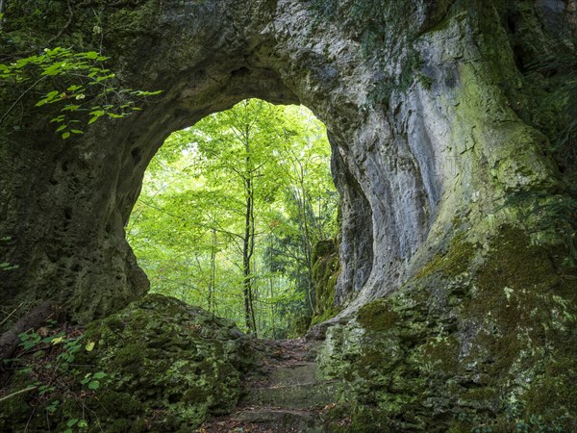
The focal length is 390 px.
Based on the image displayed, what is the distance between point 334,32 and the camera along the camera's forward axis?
7.71m

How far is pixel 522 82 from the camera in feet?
18.1

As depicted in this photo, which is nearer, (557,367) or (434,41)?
(557,367)

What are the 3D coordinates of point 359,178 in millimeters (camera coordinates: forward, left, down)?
(8844, -1594, -857)

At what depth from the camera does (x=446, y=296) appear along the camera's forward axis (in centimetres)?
418

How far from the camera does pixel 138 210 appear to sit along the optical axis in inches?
591

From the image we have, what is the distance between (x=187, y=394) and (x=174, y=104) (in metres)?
6.34

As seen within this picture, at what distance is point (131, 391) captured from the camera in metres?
4.09

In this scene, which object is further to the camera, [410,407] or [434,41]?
[434,41]

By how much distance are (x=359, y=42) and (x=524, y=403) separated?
256 inches

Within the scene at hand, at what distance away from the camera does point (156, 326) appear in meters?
4.74

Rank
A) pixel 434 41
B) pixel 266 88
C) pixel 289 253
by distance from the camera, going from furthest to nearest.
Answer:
pixel 289 253, pixel 266 88, pixel 434 41

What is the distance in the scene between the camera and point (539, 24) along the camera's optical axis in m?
6.52

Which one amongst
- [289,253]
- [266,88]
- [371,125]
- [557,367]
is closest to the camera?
[557,367]

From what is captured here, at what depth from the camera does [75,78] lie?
6168 mm

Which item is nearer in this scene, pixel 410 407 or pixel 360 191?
pixel 410 407

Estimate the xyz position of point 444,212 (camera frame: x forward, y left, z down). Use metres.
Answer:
(5.34, -2.13, -0.06)

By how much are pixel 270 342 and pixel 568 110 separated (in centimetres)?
595

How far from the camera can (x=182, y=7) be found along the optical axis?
25.0 ft

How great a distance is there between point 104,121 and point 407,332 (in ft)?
19.2

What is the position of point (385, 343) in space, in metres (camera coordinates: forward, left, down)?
(4.18, -1.03, 1.36)

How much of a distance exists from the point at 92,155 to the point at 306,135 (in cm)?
937

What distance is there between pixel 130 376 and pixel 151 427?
0.58m
